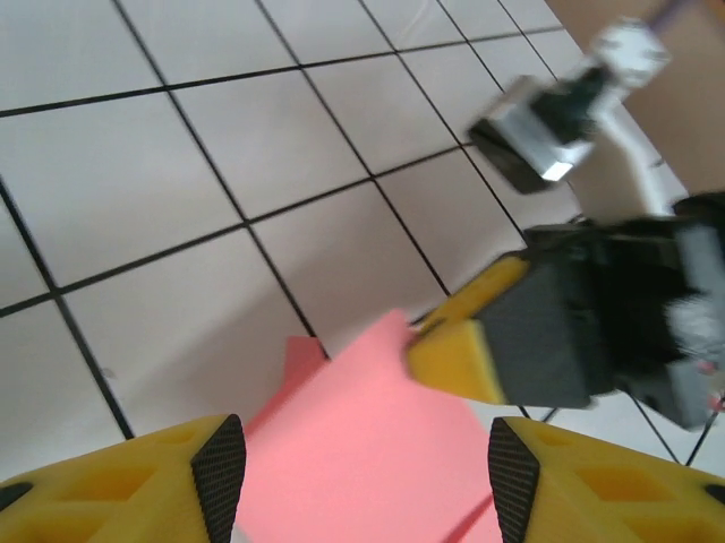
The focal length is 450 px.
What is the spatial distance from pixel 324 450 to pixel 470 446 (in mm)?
66

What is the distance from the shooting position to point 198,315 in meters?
0.227

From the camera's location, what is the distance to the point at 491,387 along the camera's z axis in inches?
6.53

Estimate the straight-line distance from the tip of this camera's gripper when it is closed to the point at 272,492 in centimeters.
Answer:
9.3

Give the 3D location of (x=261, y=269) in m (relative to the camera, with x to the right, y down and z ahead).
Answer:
(-0.056, -0.002, 0.251)

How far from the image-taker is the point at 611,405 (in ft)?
1.069

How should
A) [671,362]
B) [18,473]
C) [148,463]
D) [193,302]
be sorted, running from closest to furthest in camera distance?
[148,463] < [671,362] < [18,473] < [193,302]

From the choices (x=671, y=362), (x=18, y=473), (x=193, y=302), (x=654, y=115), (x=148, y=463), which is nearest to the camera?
(x=148, y=463)

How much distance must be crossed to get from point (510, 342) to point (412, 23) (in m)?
0.353

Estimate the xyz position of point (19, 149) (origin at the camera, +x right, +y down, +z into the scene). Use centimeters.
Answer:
(-17.0, -6.2, 22.1)

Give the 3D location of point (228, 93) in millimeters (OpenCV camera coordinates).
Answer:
(-86, -117, 289)

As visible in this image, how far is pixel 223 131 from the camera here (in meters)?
0.276

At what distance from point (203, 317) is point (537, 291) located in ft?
0.523

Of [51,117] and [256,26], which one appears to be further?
[256,26]

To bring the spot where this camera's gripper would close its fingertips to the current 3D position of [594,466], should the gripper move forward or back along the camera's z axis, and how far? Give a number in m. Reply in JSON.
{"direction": "back", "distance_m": 0.024}

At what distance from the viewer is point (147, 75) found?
10.57 inches

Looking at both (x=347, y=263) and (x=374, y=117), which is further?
(x=374, y=117)

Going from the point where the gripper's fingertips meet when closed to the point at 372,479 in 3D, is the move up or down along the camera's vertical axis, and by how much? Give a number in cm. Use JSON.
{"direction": "down", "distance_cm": 4.9}

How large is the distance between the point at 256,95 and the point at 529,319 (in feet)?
0.760

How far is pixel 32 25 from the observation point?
25.0 centimetres

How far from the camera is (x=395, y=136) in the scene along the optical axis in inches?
13.40

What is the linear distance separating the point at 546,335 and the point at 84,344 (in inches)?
7.76

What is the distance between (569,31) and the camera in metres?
0.546

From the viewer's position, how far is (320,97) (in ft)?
1.062

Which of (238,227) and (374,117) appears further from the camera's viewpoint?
(374,117)

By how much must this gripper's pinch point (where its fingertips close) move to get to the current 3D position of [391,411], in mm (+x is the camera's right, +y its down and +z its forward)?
(12, 23, 93)

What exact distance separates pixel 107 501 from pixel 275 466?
0.114 m
